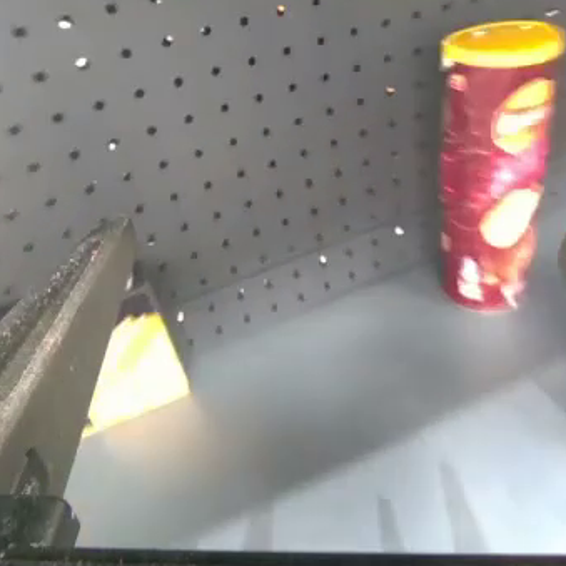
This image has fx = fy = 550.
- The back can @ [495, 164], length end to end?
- 211 mm
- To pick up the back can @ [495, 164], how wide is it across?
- 77 mm
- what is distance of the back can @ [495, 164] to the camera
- 368 mm
